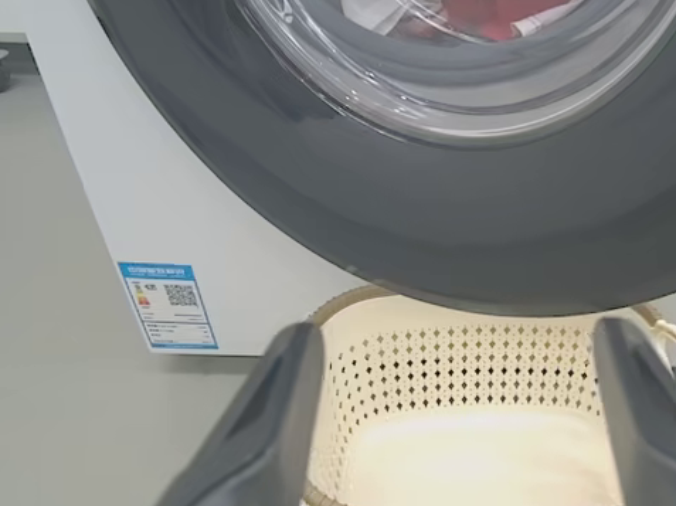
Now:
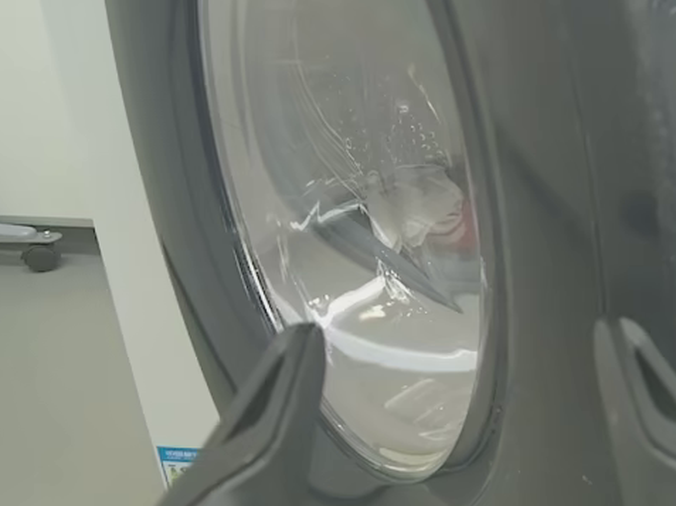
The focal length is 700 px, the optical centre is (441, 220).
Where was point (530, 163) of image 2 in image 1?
moved
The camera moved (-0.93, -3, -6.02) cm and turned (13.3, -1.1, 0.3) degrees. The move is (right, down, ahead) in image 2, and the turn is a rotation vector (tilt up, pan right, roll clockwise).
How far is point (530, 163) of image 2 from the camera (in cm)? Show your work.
Same point in image 1: it moved, so can't triangulate
Depth: about 11.6 cm
